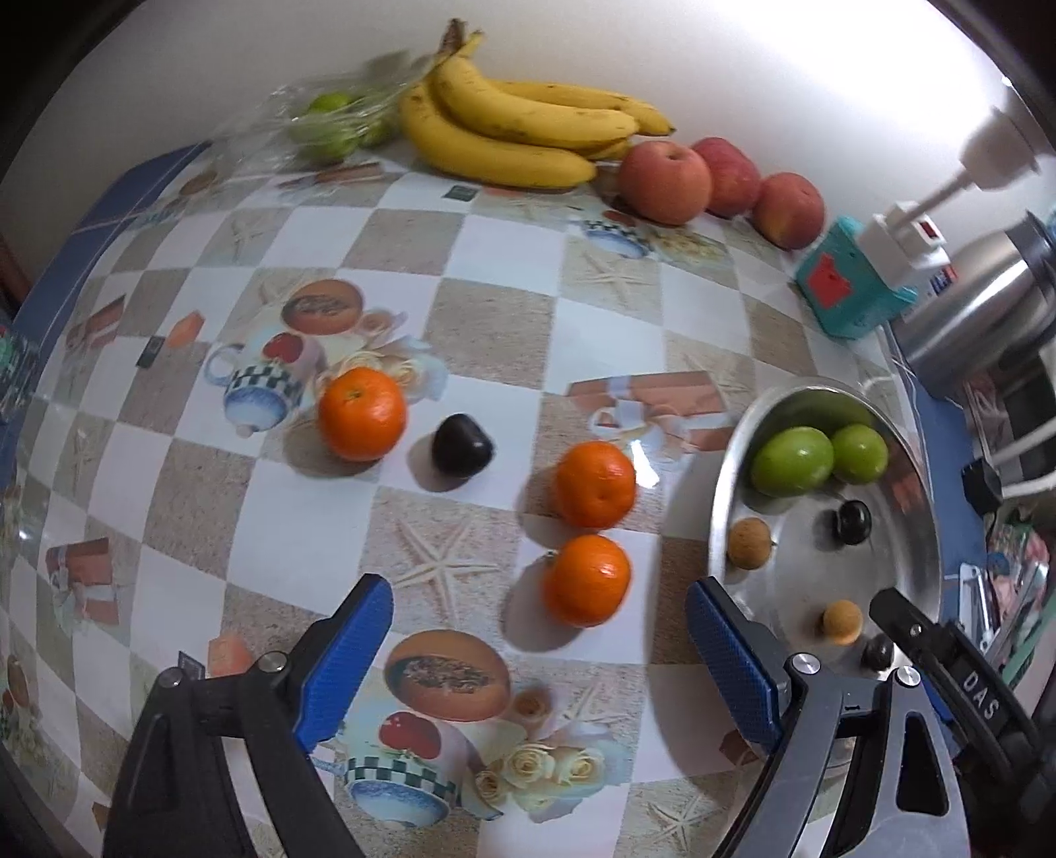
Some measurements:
**Question:** Which way, left or right in the image, would the tan round fruit at column 750, row 543 be shoved if the orange at column 361, row 406 were pushed straight into it?
**Answer:** Right

**Question:** Would rotating the camera to the right push the steel bowl at column 808, row 570 further from the centre of view?
**Answer:** No

**Question:** Going by the picture, should the steel bowl at column 808, row 570 be shifted left or right to make it less off-centre?
**Answer:** Left

**Question:** Would choosing the orange at column 361, row 406 be an error if the request was for whichever of the orange at column 361, row 406 and the tan round fruit at column 750, row 543 is further left in the image?
**Answer:** No

